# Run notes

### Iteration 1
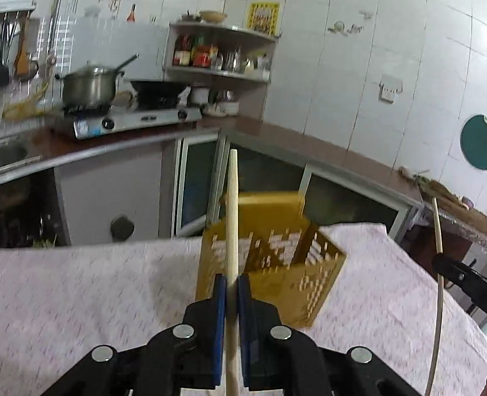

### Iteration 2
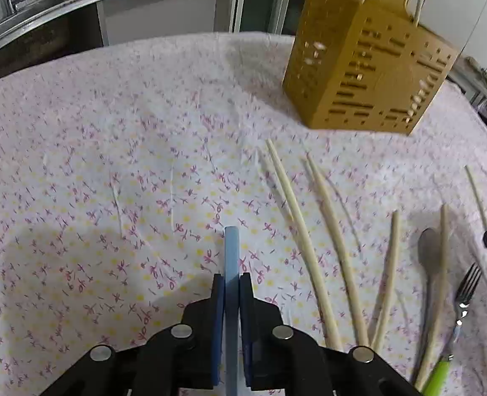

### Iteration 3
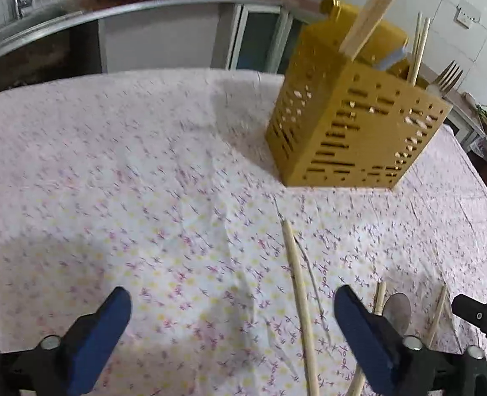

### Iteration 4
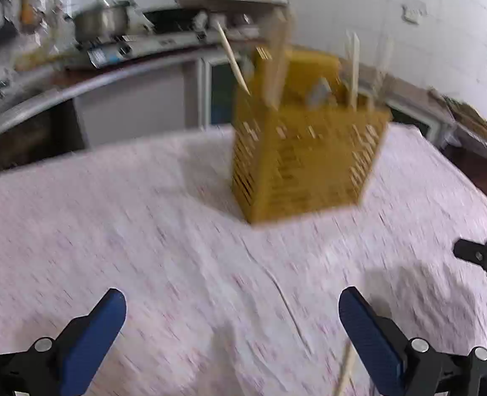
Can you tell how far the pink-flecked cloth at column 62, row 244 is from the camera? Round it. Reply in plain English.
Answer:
Around 22 centimeters.
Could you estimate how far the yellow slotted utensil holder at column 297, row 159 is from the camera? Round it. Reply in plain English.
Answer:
That's 23 centimeters.
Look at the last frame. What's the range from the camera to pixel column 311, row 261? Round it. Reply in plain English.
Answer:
Approximately 24 centimeters.
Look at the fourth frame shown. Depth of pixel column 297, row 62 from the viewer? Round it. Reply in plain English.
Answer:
Around 24 centimeters.
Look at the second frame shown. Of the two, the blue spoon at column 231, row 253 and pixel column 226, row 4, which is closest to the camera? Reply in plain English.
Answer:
The blue spoon at column 231, row 253 is the nearer one.
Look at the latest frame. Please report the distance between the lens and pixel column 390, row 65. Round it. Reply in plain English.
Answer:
About 126 centimeters from the camera.
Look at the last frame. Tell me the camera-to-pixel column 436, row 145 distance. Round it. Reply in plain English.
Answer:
87 centimeters from the camera.
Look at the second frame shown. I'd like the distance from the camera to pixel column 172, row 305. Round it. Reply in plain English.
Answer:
About 13 centimeters from the camera.
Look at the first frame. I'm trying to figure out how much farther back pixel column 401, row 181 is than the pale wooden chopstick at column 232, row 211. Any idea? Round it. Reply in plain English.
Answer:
It's 108 centimeters farther away.
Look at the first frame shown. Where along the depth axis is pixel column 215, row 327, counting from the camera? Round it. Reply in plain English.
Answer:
About 8 centimeters.
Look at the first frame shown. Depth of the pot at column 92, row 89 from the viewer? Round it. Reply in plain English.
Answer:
It's 85 centimeters away.
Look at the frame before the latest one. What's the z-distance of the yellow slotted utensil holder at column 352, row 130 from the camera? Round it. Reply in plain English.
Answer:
Approximately 19 centimeters.
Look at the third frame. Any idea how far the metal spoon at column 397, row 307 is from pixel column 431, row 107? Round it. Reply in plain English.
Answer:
I get 18 centimeters.
